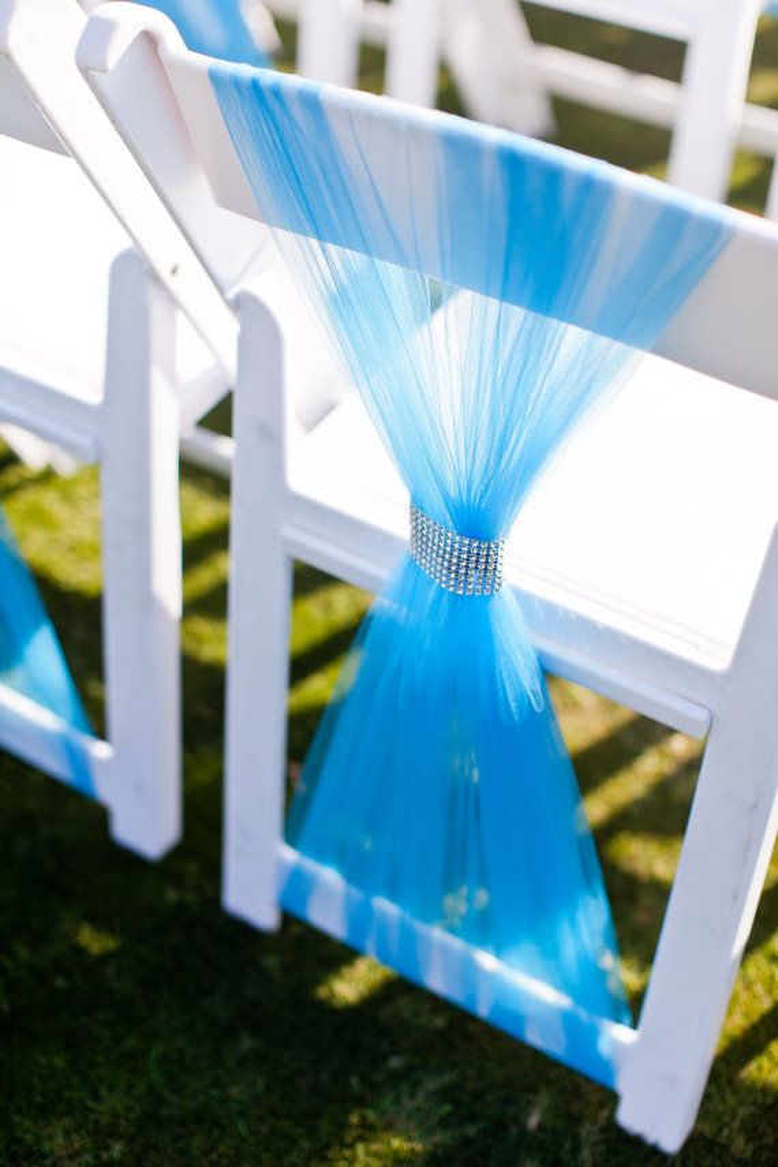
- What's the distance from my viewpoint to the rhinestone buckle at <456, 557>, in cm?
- 151.2 centimeters.
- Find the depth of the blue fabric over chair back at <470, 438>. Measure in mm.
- 1441 millimeters.
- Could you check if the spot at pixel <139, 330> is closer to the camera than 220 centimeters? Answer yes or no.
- Yes.
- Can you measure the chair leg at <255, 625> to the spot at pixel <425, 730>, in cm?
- 15.3 centimeters.
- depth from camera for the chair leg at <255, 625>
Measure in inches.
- 65.8 inches.
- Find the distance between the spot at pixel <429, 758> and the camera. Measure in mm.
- 1626 millimeters.
